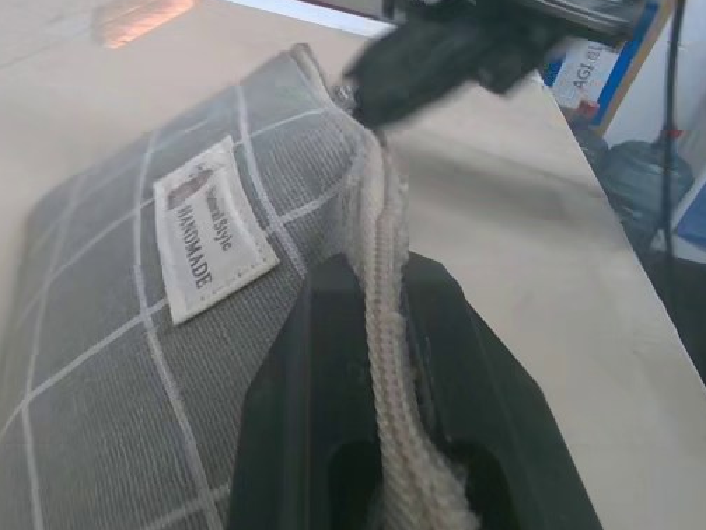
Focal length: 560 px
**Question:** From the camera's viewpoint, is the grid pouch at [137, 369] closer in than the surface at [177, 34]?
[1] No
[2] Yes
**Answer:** 2

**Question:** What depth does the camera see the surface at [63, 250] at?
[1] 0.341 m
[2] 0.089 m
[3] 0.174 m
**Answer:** 3

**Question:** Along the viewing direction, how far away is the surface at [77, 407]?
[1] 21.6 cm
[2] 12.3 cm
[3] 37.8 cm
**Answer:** 2

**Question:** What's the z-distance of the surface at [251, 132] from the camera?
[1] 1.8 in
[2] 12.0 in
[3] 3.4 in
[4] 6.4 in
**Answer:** 4

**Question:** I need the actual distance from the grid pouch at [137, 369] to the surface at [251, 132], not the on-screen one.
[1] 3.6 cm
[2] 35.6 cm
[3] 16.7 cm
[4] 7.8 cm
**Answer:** 4

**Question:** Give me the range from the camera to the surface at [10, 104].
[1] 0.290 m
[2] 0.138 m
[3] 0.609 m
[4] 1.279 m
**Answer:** 1

